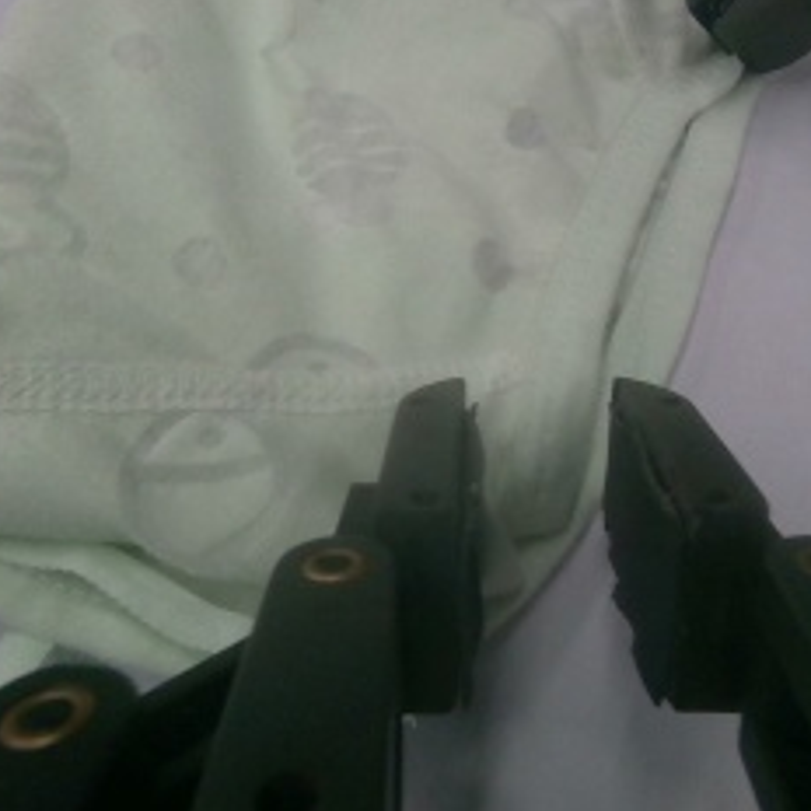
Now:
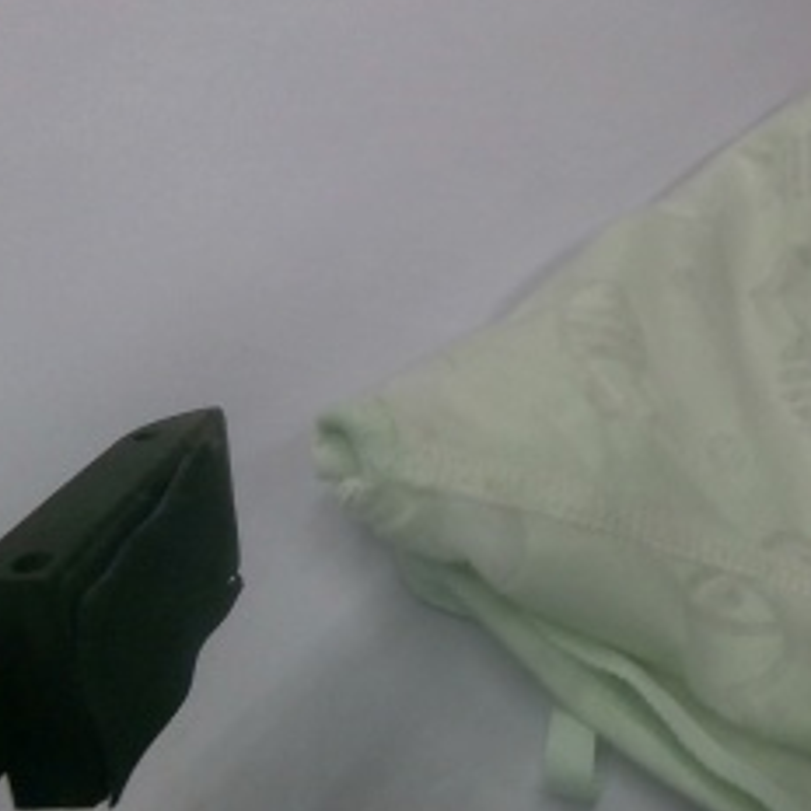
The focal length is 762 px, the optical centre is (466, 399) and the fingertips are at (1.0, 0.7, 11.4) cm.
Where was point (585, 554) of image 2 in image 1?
out of view
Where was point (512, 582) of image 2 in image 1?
out of view
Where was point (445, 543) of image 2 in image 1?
out of view
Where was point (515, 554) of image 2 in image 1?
out of view
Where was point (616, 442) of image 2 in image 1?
[10, 291]
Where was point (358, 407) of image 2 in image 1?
out of view
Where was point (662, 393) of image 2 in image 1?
[94, 208]
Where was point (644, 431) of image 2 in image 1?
[61, 266]
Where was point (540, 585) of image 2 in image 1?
out of view
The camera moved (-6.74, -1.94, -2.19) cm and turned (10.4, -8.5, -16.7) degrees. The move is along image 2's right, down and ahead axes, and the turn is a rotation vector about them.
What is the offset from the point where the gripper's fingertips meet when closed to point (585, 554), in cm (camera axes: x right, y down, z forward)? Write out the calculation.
Same point in image 1: out of view, so can't triangulate
Depth ≈ 13.3 cm
Right of the camera = (x - centre x) × depth / focal length = (585 - 466) × 13.3 / 762 = 2.1 cm
Down from the camera = (y - centre y) × depth / focal length = (554 - 399) × 13.3 / 762 = 2.7 cm
From the fingertips = (right, down, depth) - fingertips = (2.1, 2.7, 13.3) - (1.0, 0.7, 11.4) = (1.1, 2.0, 1.9) cm
Between the fingers? no
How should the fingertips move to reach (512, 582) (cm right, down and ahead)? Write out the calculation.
Same point in image 1: out of view, so can't triangulate
Depth ≈ 13.2 cm
Right of the camera = (x - centre x) × depth / focal length = (512 - 466) × 13.2 / 762 = 0.8 cm
Down from the camera = (y - centre y) × depth / focal length = (582 - 399) × 13.2 / 762 = 3.2 cm
From the fingertips = (right, down, depth) - fingertips = (0.8, 3.2, 13.2) - (1.0, 0.7, 11.4) = (-0.2, 2.5, 1.8) cm
Between the fingers? no
